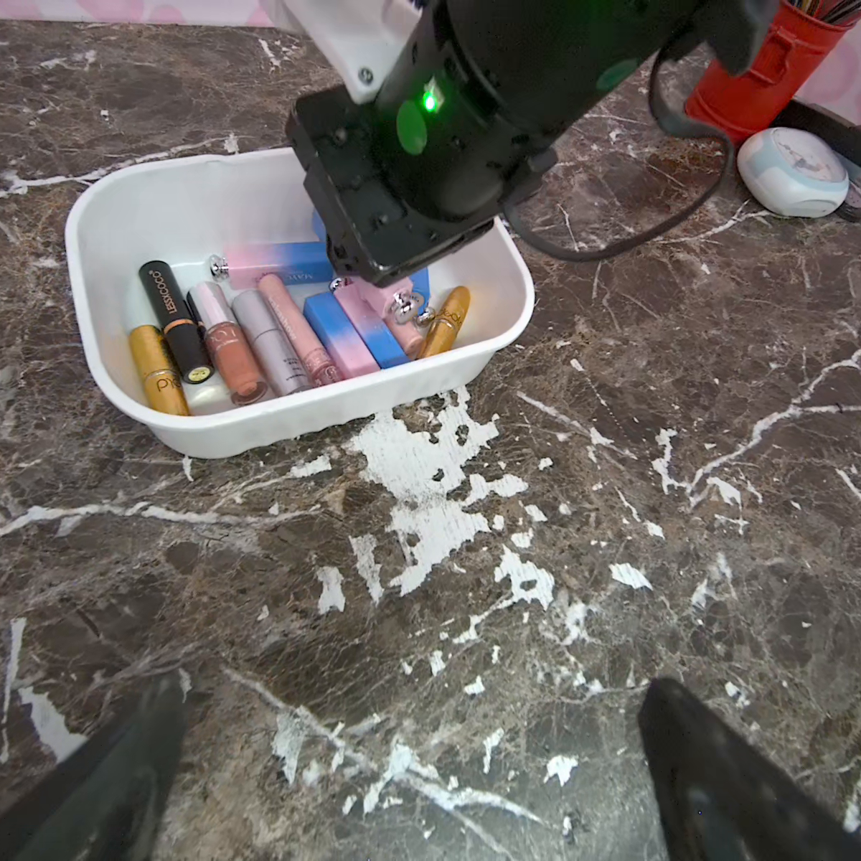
The fingertips would come level with the pale pink tube at (302,336) after a forward move of 23.5cm.
In the photo, the pale pink tube at (302,336) is found to the left of the gripper.
For a straight-on approach to the lipstick at (158,279), shift the end effector 15.8cm left and 2.9cm up.
Looking down the gripper's axis, the fingertips are behind the lipstick at (158,279) by 24.2cm.
